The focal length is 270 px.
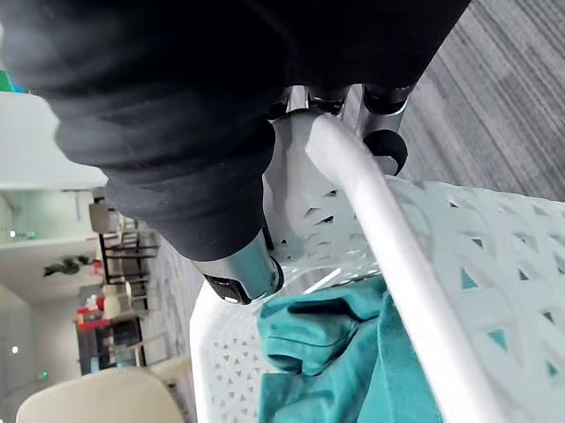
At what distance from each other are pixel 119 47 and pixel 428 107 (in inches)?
27.25

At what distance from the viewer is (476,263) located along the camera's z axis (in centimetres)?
7.4

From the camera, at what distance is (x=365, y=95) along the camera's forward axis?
115 mm

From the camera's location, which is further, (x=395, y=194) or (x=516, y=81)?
(x=516, y=81)

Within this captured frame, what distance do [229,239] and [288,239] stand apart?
0.094 feet

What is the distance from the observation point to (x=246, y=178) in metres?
0.064

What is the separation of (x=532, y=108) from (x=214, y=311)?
60.5 cm

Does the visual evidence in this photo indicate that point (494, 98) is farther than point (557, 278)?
Yes

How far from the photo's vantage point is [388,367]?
4.37 inches

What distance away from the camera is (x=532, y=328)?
7.0 cm

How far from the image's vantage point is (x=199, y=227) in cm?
6.9

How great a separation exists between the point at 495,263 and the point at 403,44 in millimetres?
68

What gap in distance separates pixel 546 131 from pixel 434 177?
7.62 inches

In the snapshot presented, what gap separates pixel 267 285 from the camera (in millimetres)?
104

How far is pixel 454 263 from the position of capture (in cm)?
6.9

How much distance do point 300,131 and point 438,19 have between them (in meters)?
0.043

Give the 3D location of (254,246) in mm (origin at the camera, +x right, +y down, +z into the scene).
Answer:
(-6, 8, 85)

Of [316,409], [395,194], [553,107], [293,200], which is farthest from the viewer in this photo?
[553,107]

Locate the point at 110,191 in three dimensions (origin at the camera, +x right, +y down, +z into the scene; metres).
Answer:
(-0.040, -0.007, 0.066)

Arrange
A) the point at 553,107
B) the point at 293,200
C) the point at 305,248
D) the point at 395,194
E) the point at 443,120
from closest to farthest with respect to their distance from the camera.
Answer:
the point at 395,194 → the point at 293,200 → the point at 305,248 → the point at 553,107 → the point at 443,120

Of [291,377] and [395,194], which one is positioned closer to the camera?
[395,194]

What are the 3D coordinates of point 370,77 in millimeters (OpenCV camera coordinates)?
(28, -43, 80)

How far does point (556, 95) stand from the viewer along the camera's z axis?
16.62 inches
